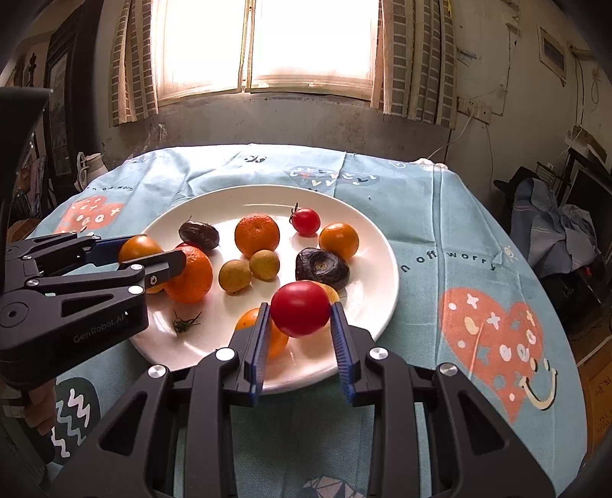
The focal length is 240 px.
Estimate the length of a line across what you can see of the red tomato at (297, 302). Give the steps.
True size ~ 2.8 cm
Edge pixels: (291, 282), (308, 334)
Apparent size = sqrt((308 - 291)**2 + (334 - 282)**2) = 55 px
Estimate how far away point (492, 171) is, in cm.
83.6
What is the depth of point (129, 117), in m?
0.76
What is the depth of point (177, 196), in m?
0.32
